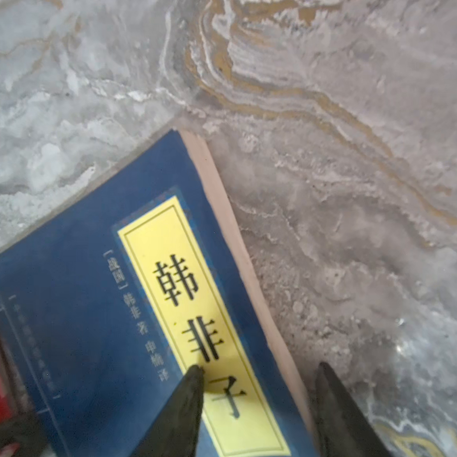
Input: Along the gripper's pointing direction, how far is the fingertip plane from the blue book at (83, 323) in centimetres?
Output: 1.8
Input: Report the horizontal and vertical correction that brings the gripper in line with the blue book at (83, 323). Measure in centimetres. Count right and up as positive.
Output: (-7.0, 0.7)
